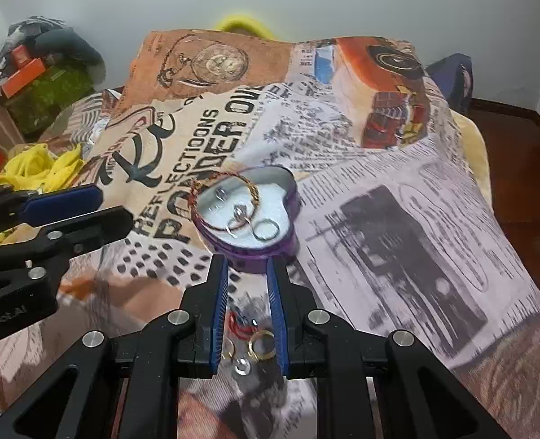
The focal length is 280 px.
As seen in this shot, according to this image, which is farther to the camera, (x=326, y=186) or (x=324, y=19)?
(x=324, y=19)

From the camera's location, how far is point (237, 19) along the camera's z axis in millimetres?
1106

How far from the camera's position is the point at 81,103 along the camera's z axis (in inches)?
35.62

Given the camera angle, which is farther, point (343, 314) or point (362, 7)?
point (362, 7)

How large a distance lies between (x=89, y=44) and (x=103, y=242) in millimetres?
1825

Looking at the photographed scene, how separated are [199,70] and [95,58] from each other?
131.8 centimetres

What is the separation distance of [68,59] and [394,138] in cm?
174.6

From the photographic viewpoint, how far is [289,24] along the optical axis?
112.6 cm

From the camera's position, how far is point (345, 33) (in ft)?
3.69

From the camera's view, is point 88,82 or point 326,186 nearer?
point 326,186

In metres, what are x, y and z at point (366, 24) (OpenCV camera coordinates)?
(0.513, -0.945, 1.065)

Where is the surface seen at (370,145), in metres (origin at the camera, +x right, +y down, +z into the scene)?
(0.133, -0.093, 0.335)

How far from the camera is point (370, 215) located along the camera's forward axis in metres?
0.24

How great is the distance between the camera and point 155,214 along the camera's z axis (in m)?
0.27

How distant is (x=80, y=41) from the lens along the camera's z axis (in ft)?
3.55

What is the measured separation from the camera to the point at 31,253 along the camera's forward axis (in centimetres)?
8.0

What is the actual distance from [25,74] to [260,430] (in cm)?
171.0
